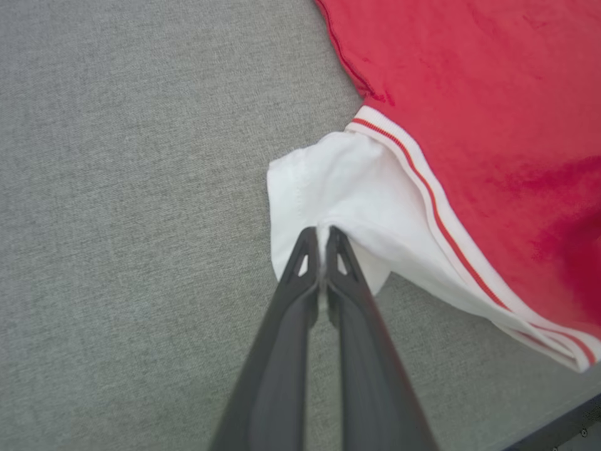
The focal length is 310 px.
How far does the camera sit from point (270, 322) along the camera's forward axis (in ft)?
0.231

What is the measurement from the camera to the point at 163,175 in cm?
15.4

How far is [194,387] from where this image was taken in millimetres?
140

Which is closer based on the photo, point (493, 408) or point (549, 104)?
point (493, 408)

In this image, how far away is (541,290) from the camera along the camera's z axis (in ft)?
0.501

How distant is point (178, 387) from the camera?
0.457 ft

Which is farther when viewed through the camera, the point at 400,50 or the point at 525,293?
the point at 400,50

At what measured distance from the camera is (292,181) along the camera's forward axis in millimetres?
142

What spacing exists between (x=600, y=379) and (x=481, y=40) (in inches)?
8.49

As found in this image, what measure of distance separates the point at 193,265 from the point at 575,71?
0.886ft

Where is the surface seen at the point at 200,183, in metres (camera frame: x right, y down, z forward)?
(-0.050, -0.021, 0.155)

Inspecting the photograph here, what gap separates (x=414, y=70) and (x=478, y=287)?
0.130 meters

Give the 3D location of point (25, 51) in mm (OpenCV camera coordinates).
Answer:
(-157, -100, 167)

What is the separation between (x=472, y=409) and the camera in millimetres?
151

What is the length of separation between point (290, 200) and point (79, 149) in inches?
4.39

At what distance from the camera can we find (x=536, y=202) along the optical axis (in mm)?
165

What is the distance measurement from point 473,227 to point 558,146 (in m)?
0.077

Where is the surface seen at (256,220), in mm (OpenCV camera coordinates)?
(-22, -3, 154)

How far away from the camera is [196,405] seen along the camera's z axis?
0.139 metres

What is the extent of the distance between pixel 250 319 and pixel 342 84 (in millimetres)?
138
